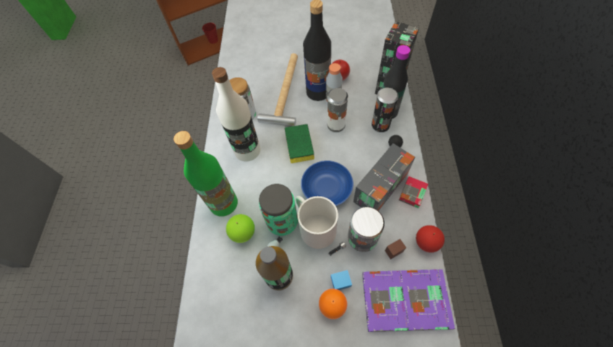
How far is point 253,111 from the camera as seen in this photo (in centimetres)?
100.5

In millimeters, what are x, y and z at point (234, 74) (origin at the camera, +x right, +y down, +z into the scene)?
(-235, -323, 1123)

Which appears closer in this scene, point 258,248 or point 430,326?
point 430,326

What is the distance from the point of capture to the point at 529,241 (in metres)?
1.064

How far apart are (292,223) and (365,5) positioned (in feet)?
2.949

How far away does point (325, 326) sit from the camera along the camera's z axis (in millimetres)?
749

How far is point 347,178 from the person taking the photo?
2.958 feet

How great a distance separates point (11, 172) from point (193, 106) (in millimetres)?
825

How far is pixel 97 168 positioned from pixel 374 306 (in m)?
1.538

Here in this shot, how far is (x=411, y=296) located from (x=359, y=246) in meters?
0.154

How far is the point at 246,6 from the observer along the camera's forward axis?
1289mm

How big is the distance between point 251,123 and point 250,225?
0.831 ft

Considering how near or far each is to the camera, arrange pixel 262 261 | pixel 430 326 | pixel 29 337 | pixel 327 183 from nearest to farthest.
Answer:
pixel 262 261 → pixel 430 326 → pixel 327 183 → pixel 29 337

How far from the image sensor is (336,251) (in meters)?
0.820

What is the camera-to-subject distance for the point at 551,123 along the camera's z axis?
0.946 meters

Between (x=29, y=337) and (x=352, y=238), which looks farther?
(x=29, y=337)

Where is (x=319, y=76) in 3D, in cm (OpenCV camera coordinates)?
(3.8, -27.1, 96.5)

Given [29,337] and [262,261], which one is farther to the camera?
[29,337]

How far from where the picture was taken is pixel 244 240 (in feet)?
2.669

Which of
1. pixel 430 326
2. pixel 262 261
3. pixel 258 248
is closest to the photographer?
pixel 262 261

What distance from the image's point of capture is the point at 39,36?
2.191 meters

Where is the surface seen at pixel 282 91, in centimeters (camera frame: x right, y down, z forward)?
(-7.4, -25.0, 104.7)

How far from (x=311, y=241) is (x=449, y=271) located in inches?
33.42
